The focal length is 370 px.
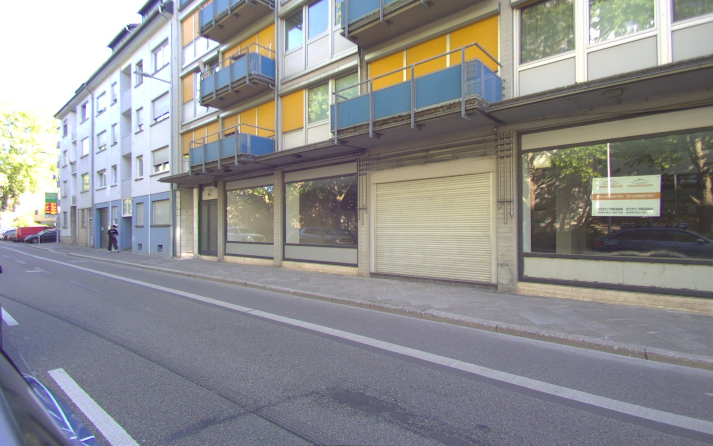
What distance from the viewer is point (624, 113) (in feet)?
21.7

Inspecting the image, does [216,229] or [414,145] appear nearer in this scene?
[414,145]

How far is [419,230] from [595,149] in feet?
13.5

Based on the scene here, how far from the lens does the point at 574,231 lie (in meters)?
11.8

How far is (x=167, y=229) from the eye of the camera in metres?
19.4

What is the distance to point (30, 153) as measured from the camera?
72306mm

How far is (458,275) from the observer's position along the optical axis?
28.6ft

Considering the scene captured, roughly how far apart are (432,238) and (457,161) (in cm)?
191

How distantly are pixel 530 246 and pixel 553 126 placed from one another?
250 centimetres

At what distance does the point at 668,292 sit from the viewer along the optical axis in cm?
622

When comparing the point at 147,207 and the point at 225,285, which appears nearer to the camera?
the point at 225,285

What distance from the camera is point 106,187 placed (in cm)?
2663

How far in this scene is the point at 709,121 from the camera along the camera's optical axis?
5.90m

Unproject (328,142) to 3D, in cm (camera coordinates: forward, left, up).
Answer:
(1022, 62, 212)

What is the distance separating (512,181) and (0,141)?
98.7 metres

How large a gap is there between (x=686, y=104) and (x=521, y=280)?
3991 millimetres

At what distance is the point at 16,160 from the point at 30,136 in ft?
34.4

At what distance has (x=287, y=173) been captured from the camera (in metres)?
12.9

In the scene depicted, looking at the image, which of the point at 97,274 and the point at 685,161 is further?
the point at 97,274

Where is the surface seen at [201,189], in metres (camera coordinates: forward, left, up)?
(17.15, 6.91, 1.43)

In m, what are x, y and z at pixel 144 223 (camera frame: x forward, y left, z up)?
(21.58, 12.01, -0.13)

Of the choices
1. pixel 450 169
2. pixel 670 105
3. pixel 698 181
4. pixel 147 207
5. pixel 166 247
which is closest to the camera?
pixel 670 105

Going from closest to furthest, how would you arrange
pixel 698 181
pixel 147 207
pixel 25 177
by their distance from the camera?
pixel 698 181 → pixel 147 207 → pixel 25 177
